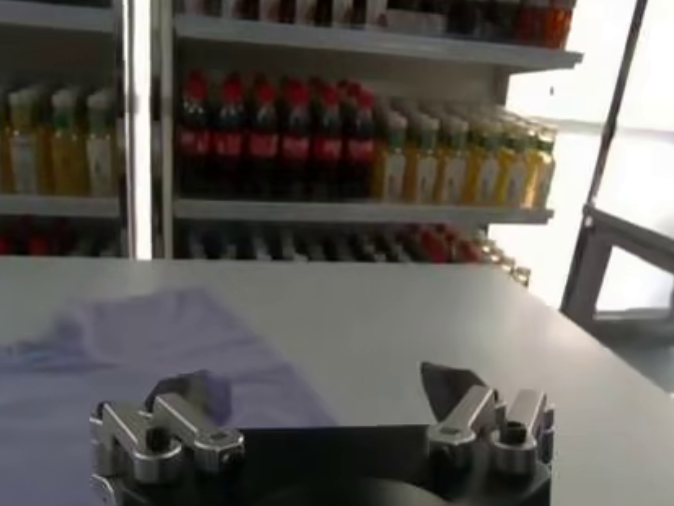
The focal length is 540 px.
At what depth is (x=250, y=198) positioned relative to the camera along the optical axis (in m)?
1.16

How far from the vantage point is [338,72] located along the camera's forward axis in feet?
4.73

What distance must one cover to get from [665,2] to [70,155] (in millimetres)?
1891

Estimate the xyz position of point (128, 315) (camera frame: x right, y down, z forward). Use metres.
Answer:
(-0.194, 0.058, 0.490)

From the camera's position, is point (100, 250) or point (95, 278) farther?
point (100, 250)

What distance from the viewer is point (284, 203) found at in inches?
45.20

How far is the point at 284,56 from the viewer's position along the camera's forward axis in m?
1.39

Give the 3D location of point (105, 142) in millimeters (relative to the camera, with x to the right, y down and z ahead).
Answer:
(-463, -219, 1054)

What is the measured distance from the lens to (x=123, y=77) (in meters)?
0.91

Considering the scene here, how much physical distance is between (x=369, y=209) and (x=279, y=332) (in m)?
0.73

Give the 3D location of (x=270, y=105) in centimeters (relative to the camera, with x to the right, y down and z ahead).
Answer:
(-14.0, -30.3, 111.4)

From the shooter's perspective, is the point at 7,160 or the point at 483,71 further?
the point at 483,71

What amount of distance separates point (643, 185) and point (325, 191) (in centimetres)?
148.7

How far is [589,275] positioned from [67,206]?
109.1 cm

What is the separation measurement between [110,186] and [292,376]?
0.81m

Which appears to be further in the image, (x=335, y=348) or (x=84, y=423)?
(x=335, y=348)

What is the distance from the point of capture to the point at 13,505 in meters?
0.28

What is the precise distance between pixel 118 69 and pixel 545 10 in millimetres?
898

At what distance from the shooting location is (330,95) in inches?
45.58

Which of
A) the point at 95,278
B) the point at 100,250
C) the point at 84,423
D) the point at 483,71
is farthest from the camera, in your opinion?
the point at 483,71

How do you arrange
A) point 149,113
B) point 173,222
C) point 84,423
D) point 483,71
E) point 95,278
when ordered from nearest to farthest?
point 84,423, point 95,278, point 149,113, point 173,222, point 483,71

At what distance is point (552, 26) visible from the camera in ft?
4.00

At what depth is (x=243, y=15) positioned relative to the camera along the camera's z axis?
1.08 meters
